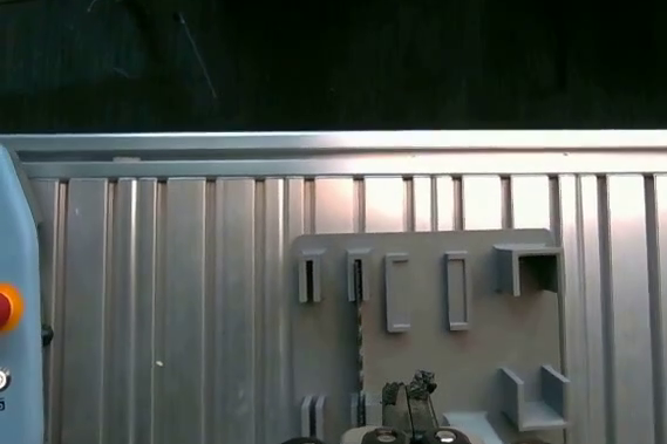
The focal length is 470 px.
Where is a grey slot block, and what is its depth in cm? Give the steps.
Position in the image: (532, 415)
Endpoints: (503, 400), (566, 397)
Size in the image = √((566 − 503)² + (400 − 397)²) = 63 px
Physical size ≈ 4.5 cm
Distance = focal length × physical size ÷ size in the image = 470 × 4.5 ÷ 63 = 33.6 cm
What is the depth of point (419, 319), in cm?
36.2
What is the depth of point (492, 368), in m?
0.361
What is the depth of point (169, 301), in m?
0.367
